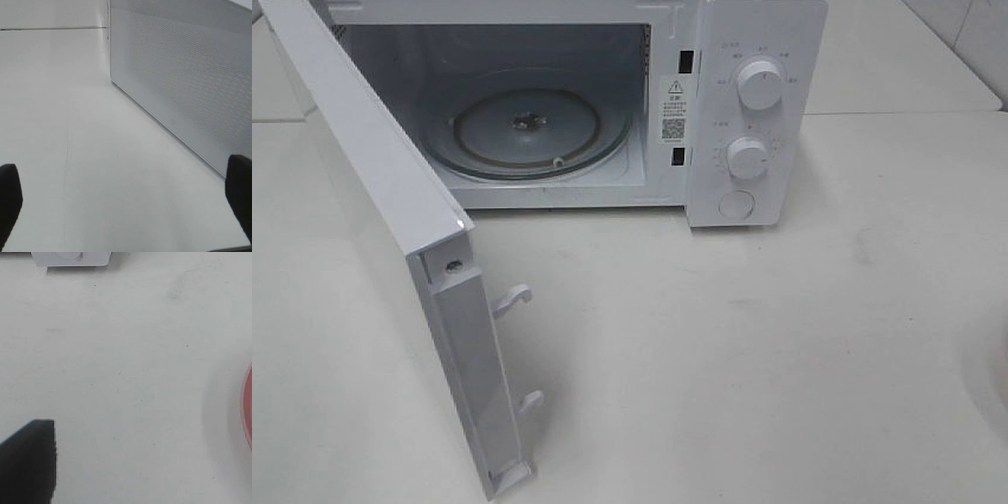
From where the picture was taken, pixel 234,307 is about 47.0 cm away.
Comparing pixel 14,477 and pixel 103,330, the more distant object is pixel 103,330.
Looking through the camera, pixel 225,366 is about 42.5 cm away.
